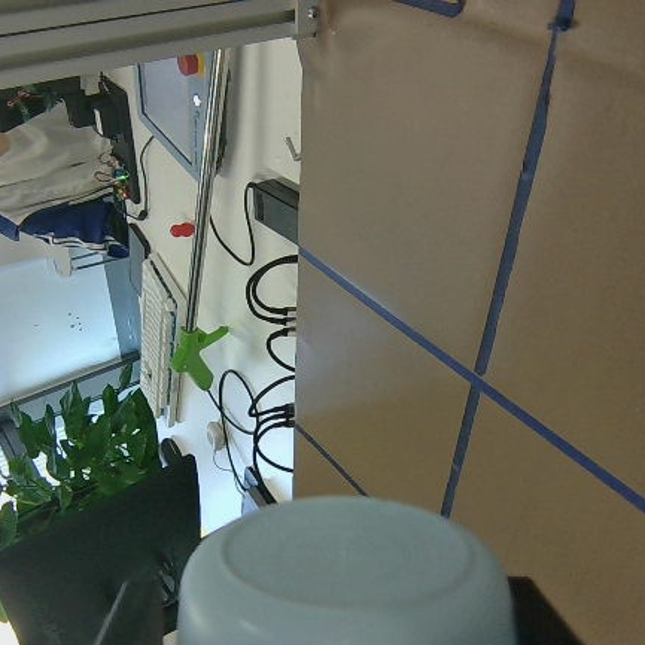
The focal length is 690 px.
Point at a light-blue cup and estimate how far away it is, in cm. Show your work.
Location: (326, 604)
Opposite edges: (180, 606), (510, 606)
Size in the image = 510 - 180 = 330 px
Physical size: about 6.3 cm
Depth = focal length * physical size / size in the image = 690 * 6.3 / 330 = 13.2 cm
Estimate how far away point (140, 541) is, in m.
1.059
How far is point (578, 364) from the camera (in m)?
0.443
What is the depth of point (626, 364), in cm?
41.3
